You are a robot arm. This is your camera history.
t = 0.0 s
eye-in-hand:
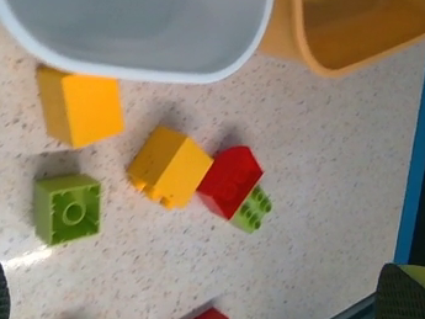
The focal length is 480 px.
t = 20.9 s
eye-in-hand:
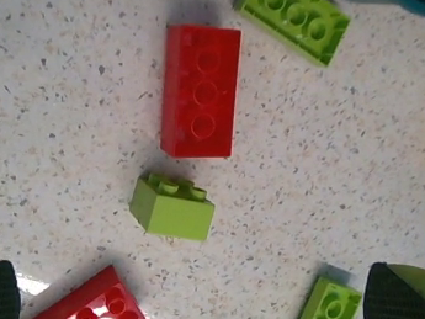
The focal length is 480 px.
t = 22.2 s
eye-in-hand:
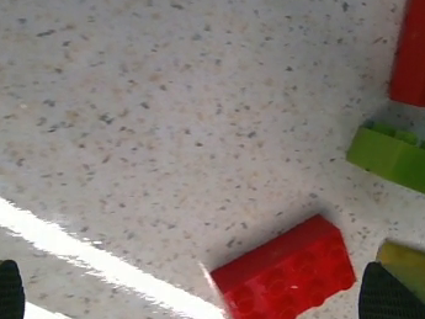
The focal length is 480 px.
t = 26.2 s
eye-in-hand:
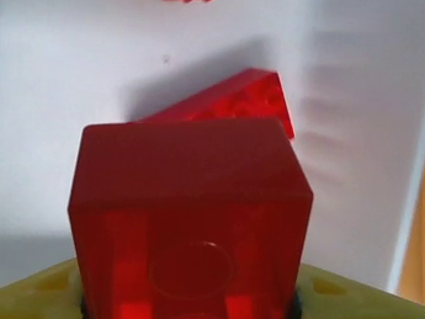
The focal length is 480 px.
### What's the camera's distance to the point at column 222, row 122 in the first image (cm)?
36.1 centimetres

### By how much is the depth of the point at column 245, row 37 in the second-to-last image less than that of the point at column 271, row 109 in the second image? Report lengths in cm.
6.5 centimetres

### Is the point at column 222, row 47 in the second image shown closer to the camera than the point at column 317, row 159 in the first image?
yes

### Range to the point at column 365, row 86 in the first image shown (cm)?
49.4 centimetres

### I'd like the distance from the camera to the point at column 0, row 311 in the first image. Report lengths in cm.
9.1 centimetres

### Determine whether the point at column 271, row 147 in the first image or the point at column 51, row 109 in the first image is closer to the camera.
the point at column 51, row 109 in the first image

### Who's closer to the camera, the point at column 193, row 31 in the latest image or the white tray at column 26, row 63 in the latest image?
the white tray at column 26, row 63 in the latest image

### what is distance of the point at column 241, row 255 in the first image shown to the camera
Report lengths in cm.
41.9 centimetres

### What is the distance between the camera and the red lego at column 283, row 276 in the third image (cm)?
22.9 centimetres

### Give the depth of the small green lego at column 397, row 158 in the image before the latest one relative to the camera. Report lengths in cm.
21.6 centimetres

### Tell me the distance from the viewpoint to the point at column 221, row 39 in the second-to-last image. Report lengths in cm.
20.8 centimetres

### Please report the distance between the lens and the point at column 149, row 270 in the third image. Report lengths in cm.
22.8 centimetres

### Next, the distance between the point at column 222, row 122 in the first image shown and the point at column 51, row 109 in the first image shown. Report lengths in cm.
14.5 centimetres

